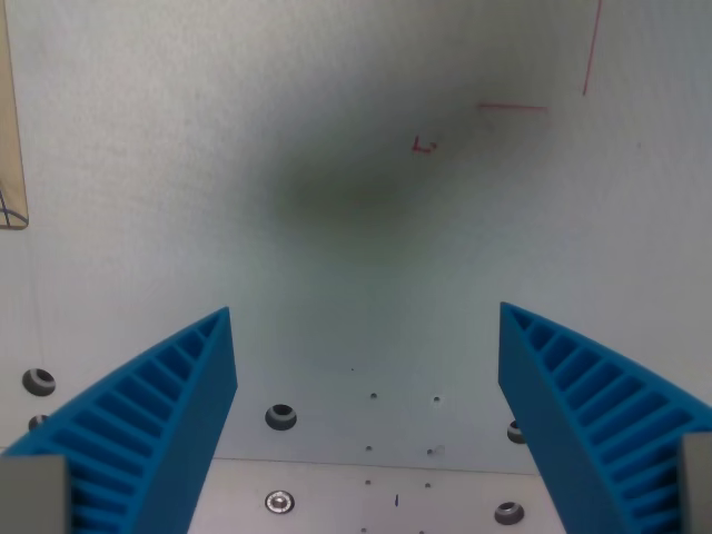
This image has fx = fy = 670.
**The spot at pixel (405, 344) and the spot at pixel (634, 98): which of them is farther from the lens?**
The spot at pixel (405, 344)

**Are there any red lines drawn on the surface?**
Yes, there are red lines drawn on the surface.

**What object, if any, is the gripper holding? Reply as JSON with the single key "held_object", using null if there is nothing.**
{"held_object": null}

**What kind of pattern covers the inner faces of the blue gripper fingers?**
The blue fingers have a row of parallel ridges or slots.

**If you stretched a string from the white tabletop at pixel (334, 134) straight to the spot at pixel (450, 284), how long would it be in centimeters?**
10.2 cm

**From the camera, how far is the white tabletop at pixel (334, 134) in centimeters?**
32.9 cm

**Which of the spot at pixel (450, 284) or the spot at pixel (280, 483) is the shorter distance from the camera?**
The spot at pixel (450, 284)

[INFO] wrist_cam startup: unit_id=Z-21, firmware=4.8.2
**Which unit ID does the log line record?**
The log line records the unit ID Z-21.

